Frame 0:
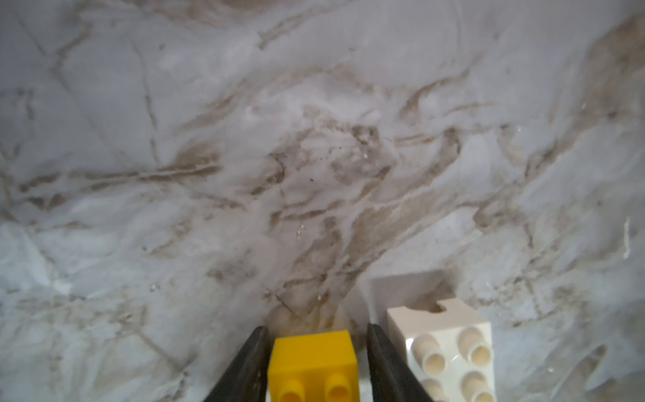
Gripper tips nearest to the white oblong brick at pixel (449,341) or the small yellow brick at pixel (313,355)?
small yellow brick
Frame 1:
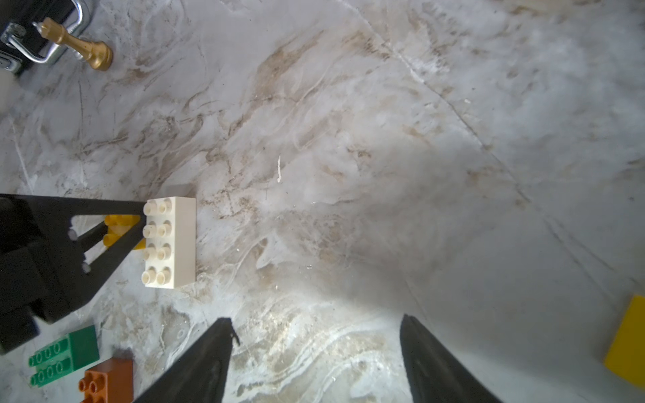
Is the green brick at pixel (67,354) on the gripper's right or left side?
left
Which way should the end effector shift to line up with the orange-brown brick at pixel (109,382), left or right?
left
